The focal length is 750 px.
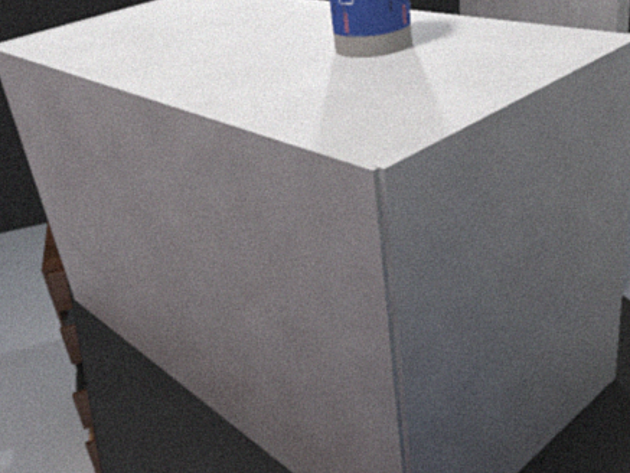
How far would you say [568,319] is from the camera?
0.545 meters

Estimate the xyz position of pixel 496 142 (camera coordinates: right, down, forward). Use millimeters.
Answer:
(102, -53, 419)

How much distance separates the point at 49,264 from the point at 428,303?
1.351 m

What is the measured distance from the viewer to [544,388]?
551mm

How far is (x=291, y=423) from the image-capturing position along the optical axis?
21.82 inches

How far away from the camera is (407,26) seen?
53.4cm

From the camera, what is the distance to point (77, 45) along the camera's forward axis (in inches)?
26.83

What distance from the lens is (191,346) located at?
0.645 meters

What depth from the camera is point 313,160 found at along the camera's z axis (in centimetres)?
39.7

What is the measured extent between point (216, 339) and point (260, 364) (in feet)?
0.190

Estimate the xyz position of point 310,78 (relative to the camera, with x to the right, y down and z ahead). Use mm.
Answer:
(-3, -106, 505)

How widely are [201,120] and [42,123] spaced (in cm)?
29.2

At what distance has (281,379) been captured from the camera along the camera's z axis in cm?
53.7

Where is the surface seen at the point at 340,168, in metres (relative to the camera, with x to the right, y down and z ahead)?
(0.013, -0.035, 0.382)

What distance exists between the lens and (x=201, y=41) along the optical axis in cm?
63.7

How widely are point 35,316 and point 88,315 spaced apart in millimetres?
1723
